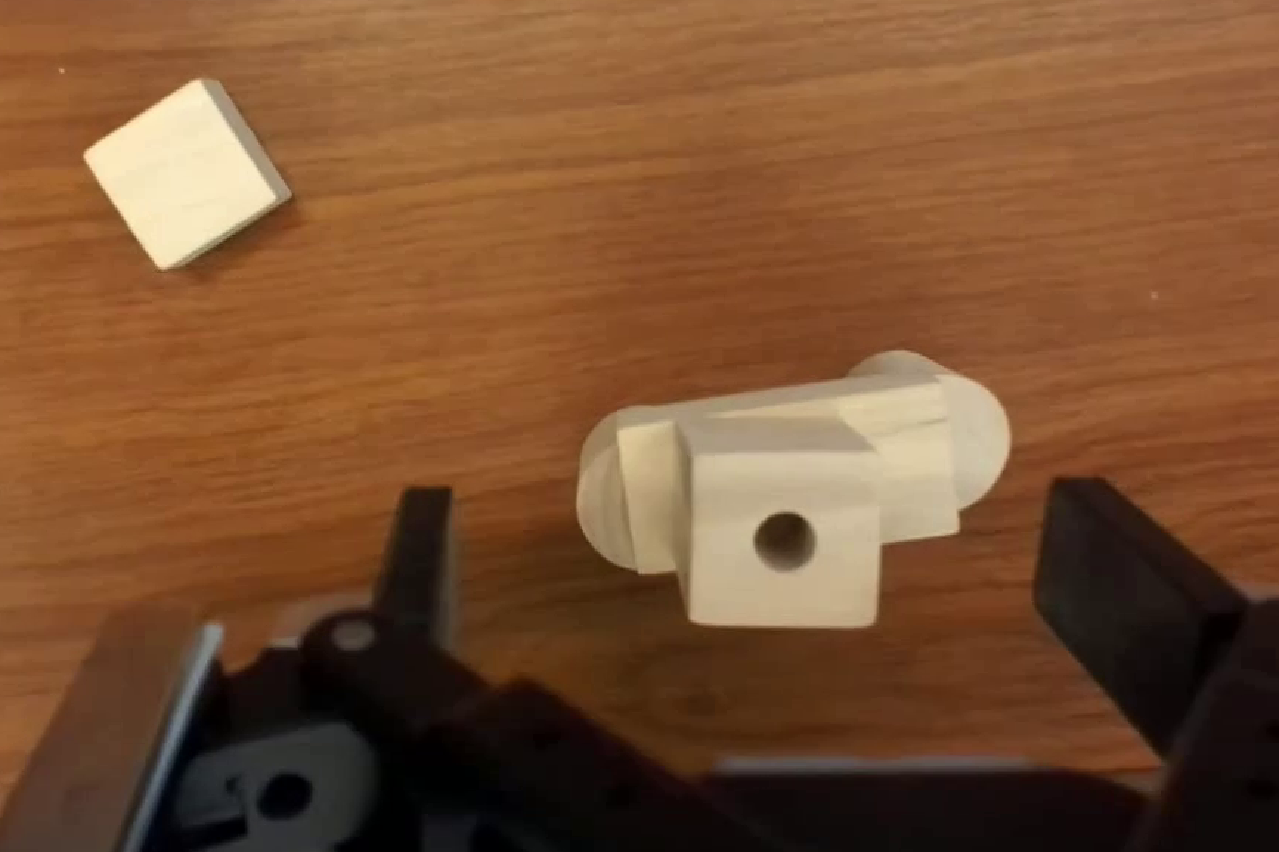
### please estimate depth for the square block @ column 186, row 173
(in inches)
Its depth is about 9 inches.

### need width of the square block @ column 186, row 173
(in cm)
The square block @ column 186, row 173: about 3 centimeters.

